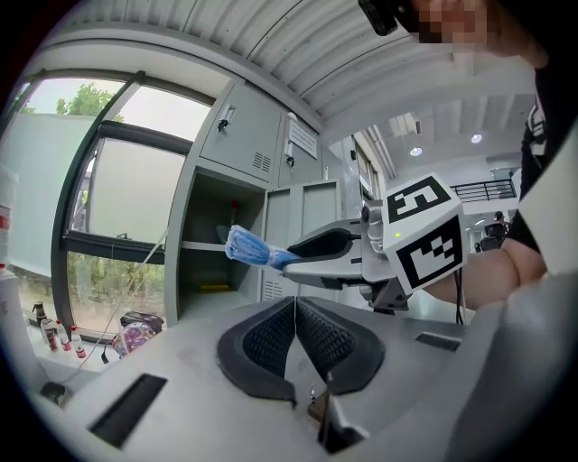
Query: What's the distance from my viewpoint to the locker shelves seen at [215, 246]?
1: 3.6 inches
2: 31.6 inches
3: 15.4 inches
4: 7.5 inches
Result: 3
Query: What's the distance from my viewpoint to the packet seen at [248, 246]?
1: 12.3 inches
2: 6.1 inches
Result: 2
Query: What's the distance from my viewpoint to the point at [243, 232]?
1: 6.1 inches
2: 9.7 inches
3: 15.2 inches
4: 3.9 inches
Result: 1
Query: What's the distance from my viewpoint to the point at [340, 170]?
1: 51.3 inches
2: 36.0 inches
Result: 2
